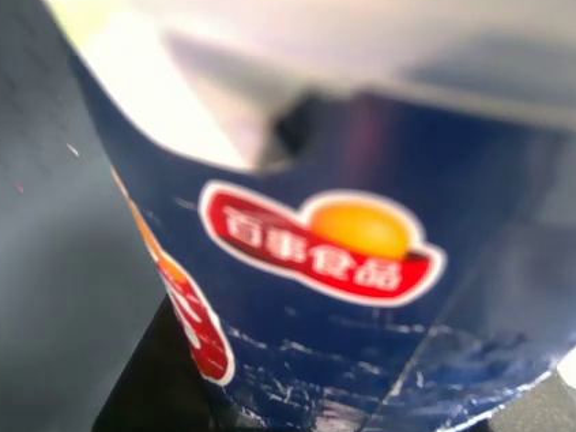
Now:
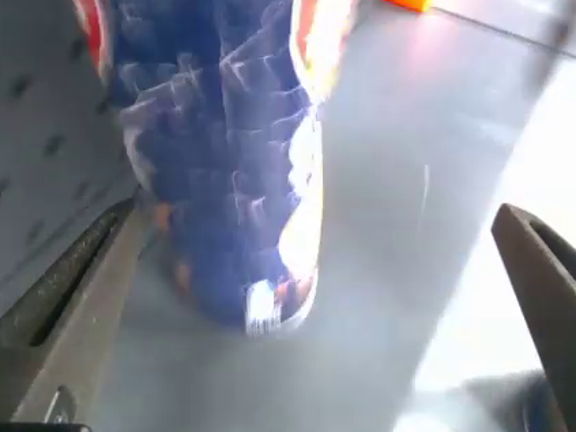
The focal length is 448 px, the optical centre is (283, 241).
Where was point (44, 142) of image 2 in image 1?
[25, 48]
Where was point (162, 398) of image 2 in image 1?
[79, 222]
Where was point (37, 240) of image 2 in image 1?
[13, 109]
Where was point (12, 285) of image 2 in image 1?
out of view
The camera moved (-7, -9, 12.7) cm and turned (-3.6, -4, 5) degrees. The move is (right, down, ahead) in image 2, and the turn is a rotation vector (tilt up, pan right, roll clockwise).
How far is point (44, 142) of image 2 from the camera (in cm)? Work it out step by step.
Match in image 1: (25, 48)
Lens distortion: small
Corrected for the turn = (25, 48) rotated by (3.6, 4, -5) degrees = (42, 44)
Shift in y = 44 − 142 = -98 px
Pixels from centre = 44 − 241 = -197 px
Depth = (focal length × move down − pixels from centre × move ahead) ÷ shift = (448 × (-9) − (-197) × 12.7) ÷ (-98) = (-4032 − (-2501.9)) ÷ (-98) = -1530.1 ÷ (-98) = 15.6 cm
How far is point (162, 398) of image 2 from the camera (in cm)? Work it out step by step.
Match in image 1: (79, 222)
Lens distortion: small
Corrected for the turn = (79, 222) rotated by (3.6, 4, -5) degrees = (113, 211)
Shift in y = 211 − 398 = -187 px
Pixels from centre = 211 − 241 = -30 px
Depth = (focal length × move down − pixels from centre × move ahead) ÷ shift = (448 × (-9) − (-30) × 12.7) ÷ (-187) = (-4032 − (-381)) ÷ (-187) = -3651 ÷ (-187) = 19.5 cm
